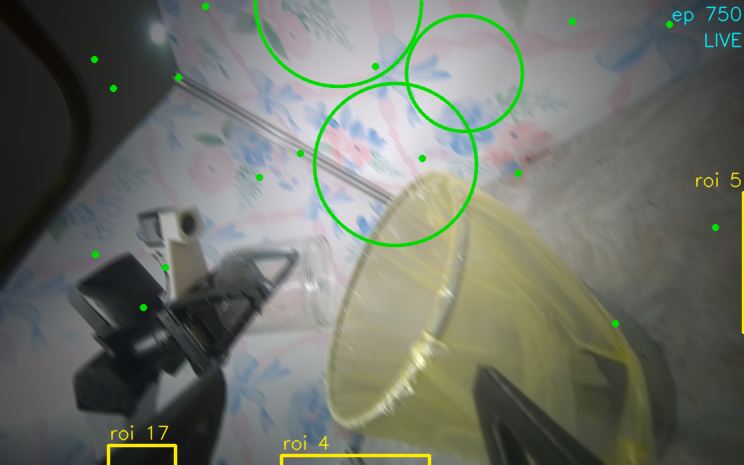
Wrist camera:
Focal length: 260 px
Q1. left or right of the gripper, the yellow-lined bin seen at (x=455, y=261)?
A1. right

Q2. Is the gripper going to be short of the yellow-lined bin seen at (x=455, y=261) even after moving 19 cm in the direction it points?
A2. nope

